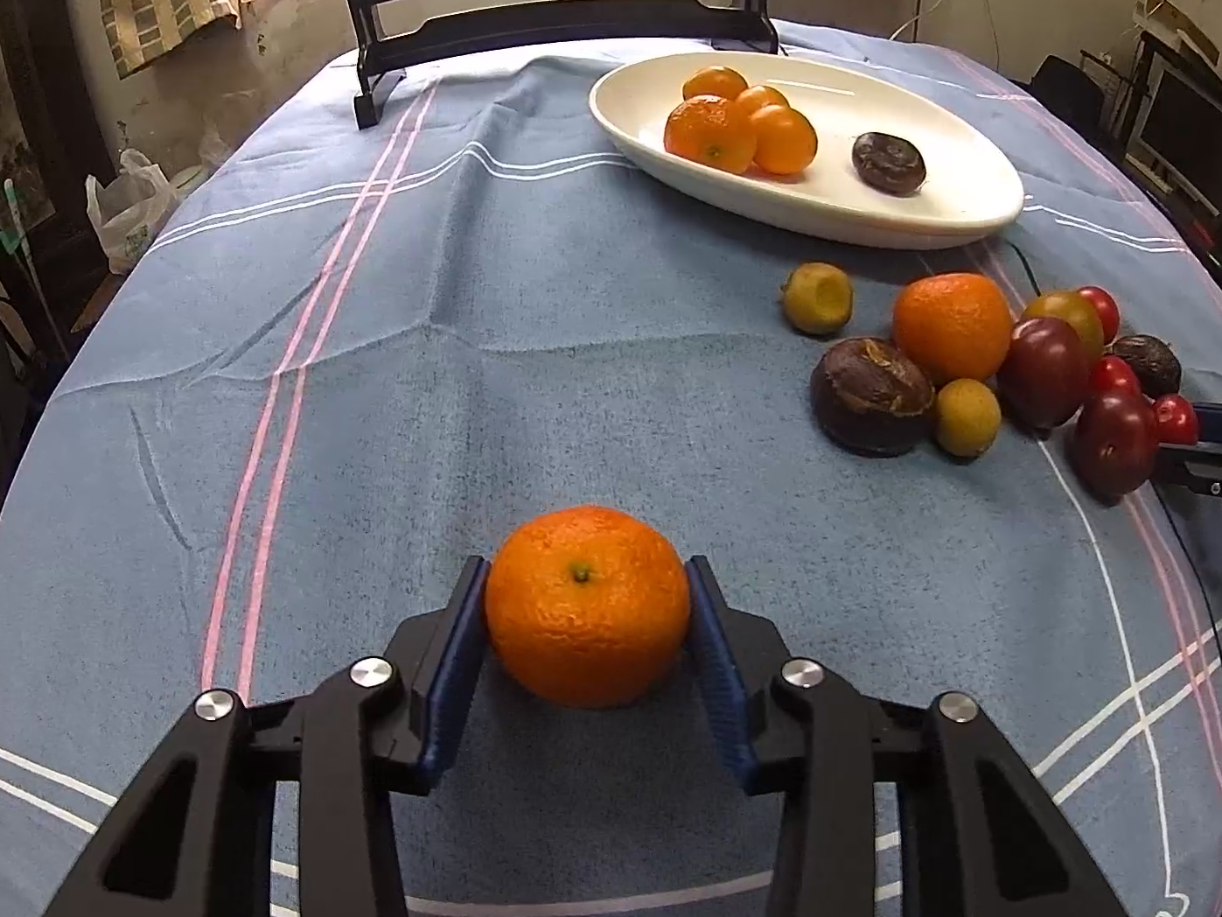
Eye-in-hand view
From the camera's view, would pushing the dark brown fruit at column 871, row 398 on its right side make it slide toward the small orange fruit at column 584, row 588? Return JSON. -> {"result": "yes"}
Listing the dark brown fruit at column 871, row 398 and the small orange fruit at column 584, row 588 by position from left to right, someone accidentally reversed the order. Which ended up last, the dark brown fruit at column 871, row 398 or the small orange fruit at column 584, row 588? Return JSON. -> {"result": "the small orange fruit"}
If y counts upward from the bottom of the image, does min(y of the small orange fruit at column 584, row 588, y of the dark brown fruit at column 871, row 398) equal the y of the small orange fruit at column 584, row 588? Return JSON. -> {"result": "yes"}
